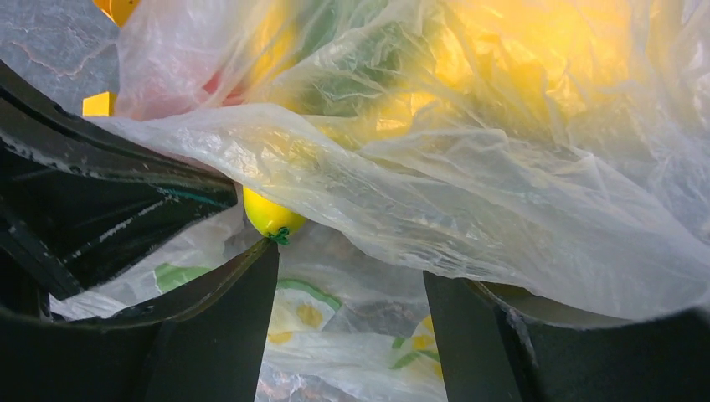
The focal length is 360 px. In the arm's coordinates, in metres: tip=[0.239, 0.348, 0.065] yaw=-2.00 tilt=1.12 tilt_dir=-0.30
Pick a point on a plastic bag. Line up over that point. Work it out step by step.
Plastic bag: at (489, 140)
Spot straight below the gripper: (376, 253)
Gap right in the picture ≈ 0.062 m
Gap up in the picture ≈ 0.056 m
Picture right, in the arm's axes = (cos(yaw), sin(yaw)) = (cos(-2.00), sin(-2.00)) = (-0.416, -0.909)
Picture up, in the arm's axes = (-sin(yaw), cos(yaw)) = (0.909, -0.416)
Move = gap right × picture right + gap up × picture up = 0.062 × (-0.416, -0.909) + 0.056 × (0.909, -0.416) = (0.025, -0.080) m
Target = tip + move = (0.239, 0.348) + (0.025, -0.080) = (0.264, 0.268) m
Length of the move = √(0.025² + (-0.080)²) = 0.084 m
Lined up already (within 0.02 m)? 0.084 ≥ 0.02, so no
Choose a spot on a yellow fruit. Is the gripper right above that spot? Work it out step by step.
Yellow fruit: at (277, 222)
Spot straight below the gripper: (376, 253)
Gap right in the picture ≈ -0.024 m
Gap up in the picture ≈ 0.008 m
Picture right, in the arm's axes = (cos(yaw), sin(yaw)) = (cos(-2.00), sin(-2.00)) = (-0.416, -0.909)
Picture up, in the arm's axes = (-sin(yaw), cos(yaw)) = (0.909, -0.416)
Move = gap right × picture right + gap up × picture up = -0.024 × (-0.416, -0.909) + 0.008 × (0.909, -0.416) = (0.017, 0.018) m
Target = tip + move = (0.239, 0.348) + (0.017, 0.018) = (0.256, 0.366) m
Length of the move = √(0.017² + 0.018²) = 0.025 m
Lined up (within 0.02 m)? 0.025 ≥ 0.02, so no
